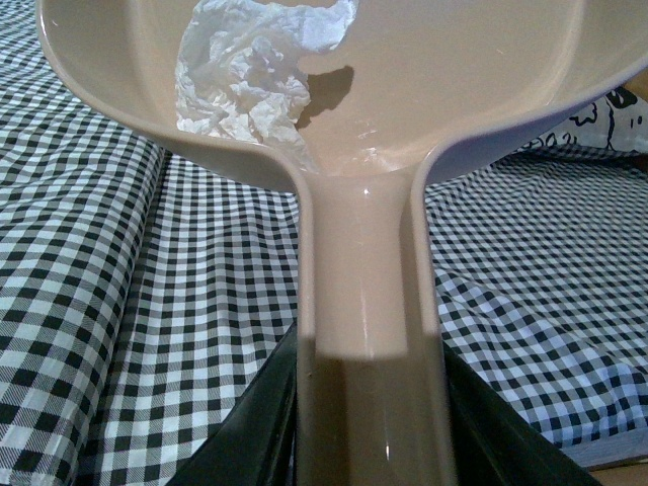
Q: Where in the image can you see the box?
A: can't see any box
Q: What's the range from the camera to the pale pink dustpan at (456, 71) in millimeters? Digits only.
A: 167
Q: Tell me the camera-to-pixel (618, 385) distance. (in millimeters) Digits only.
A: 383
